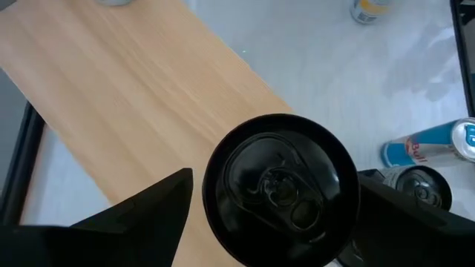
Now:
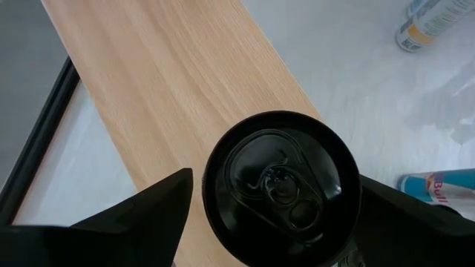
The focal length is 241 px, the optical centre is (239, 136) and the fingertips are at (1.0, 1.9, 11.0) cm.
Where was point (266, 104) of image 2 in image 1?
[234, 105]
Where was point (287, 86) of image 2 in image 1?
[251, 84]
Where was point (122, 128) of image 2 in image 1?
[91, 157]
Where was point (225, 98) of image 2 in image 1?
[191, 106]
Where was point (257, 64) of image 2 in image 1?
[217, 67]
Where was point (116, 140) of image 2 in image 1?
[89, 170]
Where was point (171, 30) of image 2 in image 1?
[124, 49]
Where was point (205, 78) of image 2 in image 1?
[168, 90]
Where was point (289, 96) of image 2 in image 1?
[255, 93]
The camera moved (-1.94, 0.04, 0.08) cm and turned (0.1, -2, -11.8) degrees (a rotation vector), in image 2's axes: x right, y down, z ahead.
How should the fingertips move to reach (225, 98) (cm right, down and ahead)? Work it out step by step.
Same point in image 1: (191, 106)
Lens distortion: small
Without the rotation = (191, 106) rotated by (-0.1, 2, 11.8) degrees = (207, 98)
Parallax in x = 207 − 225 = -18 px
Pixels from centre = 207 − 239 = -32 px
Depth = (focal length × move right − pixels from centre × move ahead) / parallax = (241 × (-1.94) − (-32) × 0.08) / (-18) = (-467.54 − (-2.56)) / (-18) = -464.98 / (-18) = 25.8 cm
Right of the camera = (x − centre x) × depth / focal length = (225 − 239) × 25.8 / 241 = -1.5 cm
Down from the camera = (y − centre y) × depth / focal length = (98 − 136) × 25.8 / 241 = -4.1 cm
Offset = (right, down, depth) − fingertips = (-1.5, -4.1, 25.8) − (1.0, 1.9, 11.0) = (-2.5, -6.0, 14.8) cm
Between the fingers? no
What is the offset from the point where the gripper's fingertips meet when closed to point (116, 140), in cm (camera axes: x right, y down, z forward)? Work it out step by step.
Same point in image 1: (89, 170)
Lens distortion: small
Without the rotation = (89, 170) rotated by (-0.1, 2, 11.8) degrees = (97, 140)
Parallax in x = 97 − 116 = -19 px
Pixels from centre = 97 − 239 = -142 px
Depth = (focal length × move right − pixels from centre × move ahead) / parallax = (241 × (-1.94) − (-142) × 0.08) / (-19) = (-467.54 − (-11.36)) / (-19) = -456.18 / (-19) = 24.0 cm
Right of the camera = (x − centre x) × depth / focal length = (116 − 239) × 24.0 / 241 = -12.2 cm
Down from the camera = (y − centre y) × depth / focal length = (140 − 136) × 24.0 / 241 = 0.4 cm
Offset = (right, down, depth) − fingertips = (-12.2, 0.4, 24.0) − (1.0, 1.9, 11.0) = (-13.2, -1.5, 13.0) cm
Between the fingers? no
